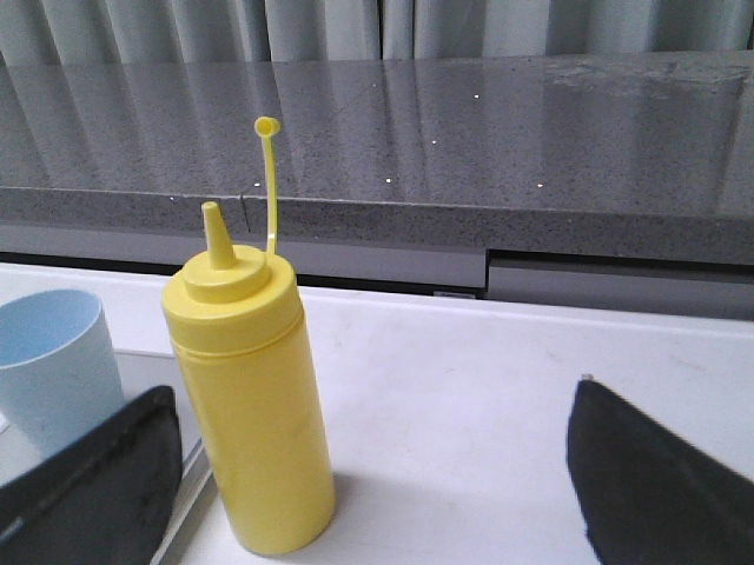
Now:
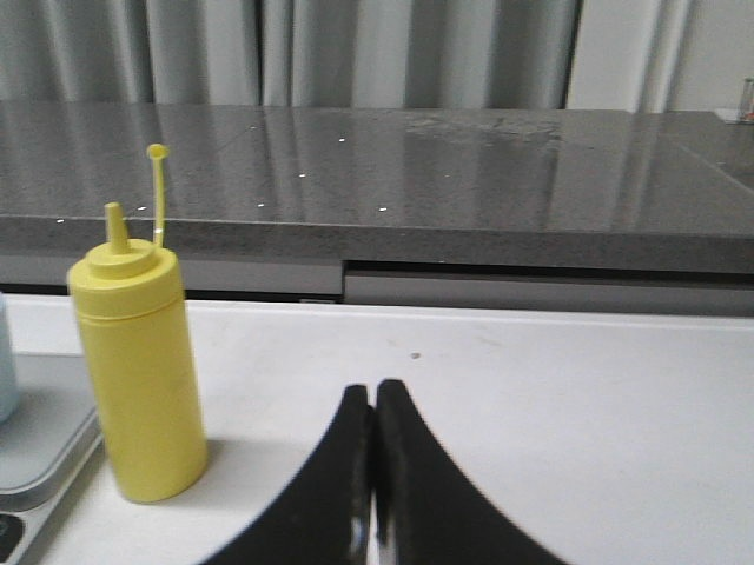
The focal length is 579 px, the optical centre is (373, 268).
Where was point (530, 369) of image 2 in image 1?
[750, 406]
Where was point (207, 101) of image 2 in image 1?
[325, 58]
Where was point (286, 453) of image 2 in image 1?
[431, 505]
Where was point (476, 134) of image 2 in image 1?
[644, 85]
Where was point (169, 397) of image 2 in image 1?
[290, 447]
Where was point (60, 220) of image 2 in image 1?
[173, 198]
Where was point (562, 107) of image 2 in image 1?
[750, 47]
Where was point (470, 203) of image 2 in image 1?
[656, 176]
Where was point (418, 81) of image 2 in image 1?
[565, 23]
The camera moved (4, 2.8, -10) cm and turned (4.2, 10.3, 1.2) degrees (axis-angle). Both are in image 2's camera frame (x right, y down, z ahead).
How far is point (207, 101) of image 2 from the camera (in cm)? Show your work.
Match in image 1: (325, 58)
Lens distortion: small
With the camera's turn undone = (325, 58) rotated by (-4.2, -10.3, -1.2) degrees = (216, 101)
Shift in x = 216 - 207 = 9 px, too small to triangulate
Depth by eye ~ 120.1 cm
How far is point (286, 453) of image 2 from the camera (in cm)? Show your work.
Match in image 1: (431, 505)
Lens distortion: small
With the camera's turn undone = (431, 505) rotated by (-4.2, -10.3, -1.2) degrees = (332, 555)
Shift in y = 555 - 453 = 102 px
Pixels from centre = 555 - 268 = 287 px
Depth = (focal length * move down - pixels from centre * move ahead) / shift = (579 * 2.8 - 287 * (-10)) / 102 = (1621.2 - (-2870)) / 102 = 4491.2 / 102 = 44.0 cm
